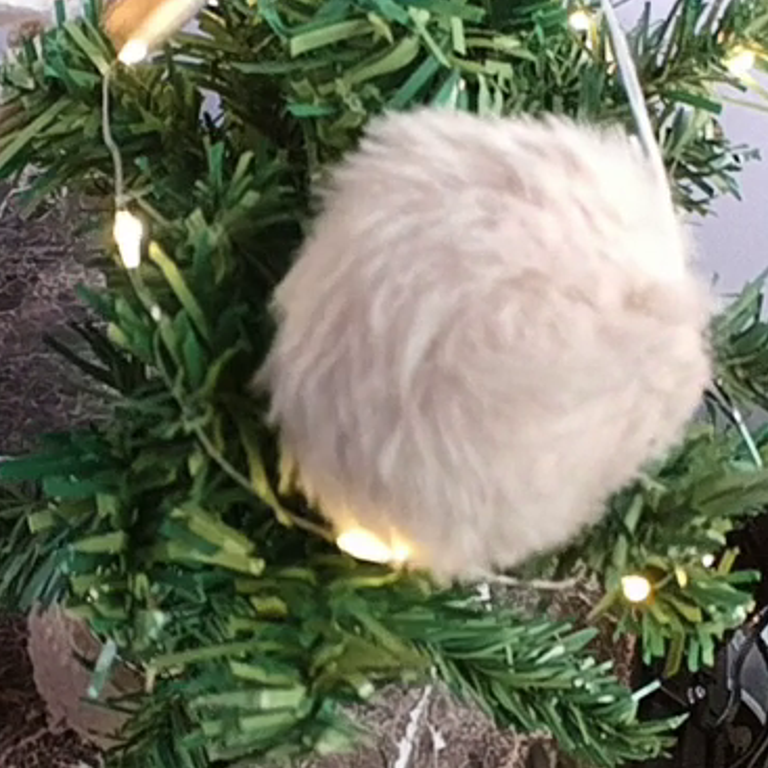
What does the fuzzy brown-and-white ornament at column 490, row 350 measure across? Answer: 4.4 centimetres
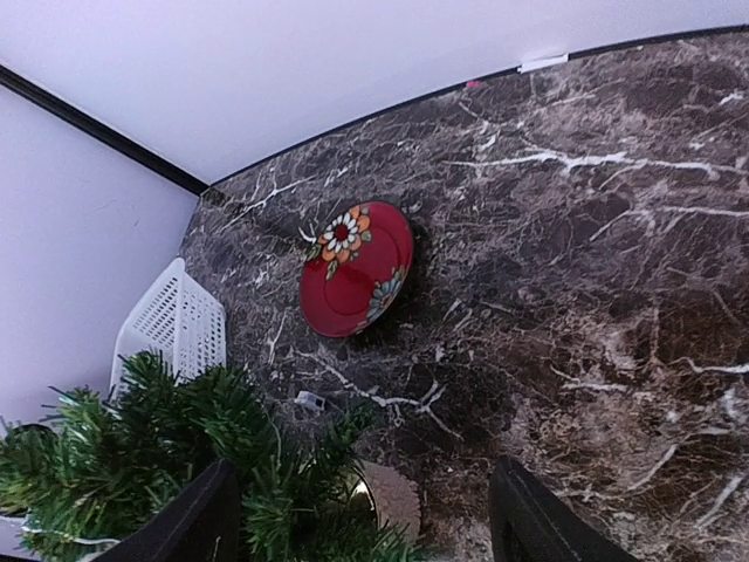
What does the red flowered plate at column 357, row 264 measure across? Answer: 15.4 centimetres
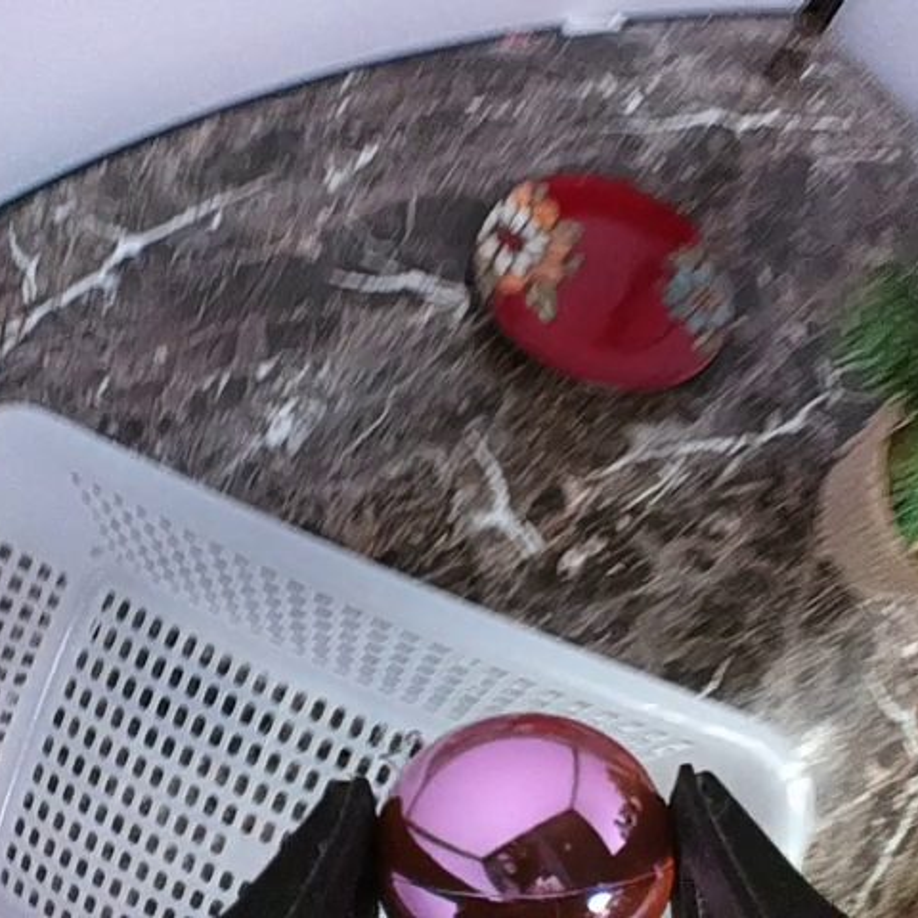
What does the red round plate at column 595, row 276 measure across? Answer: 15.5 centimetres
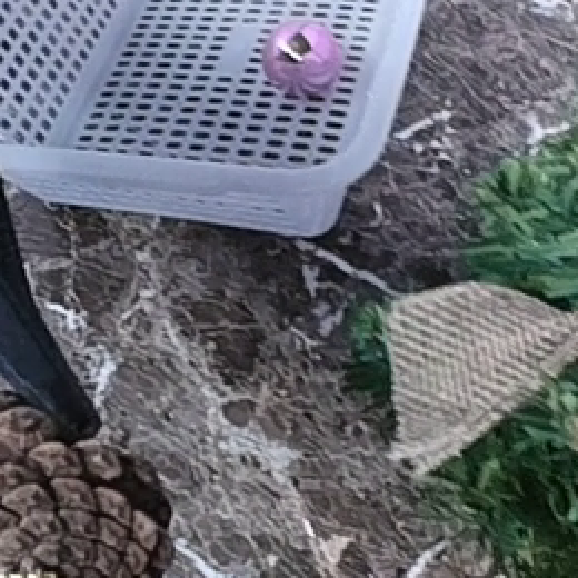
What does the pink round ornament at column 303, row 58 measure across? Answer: 4.6 centimetres
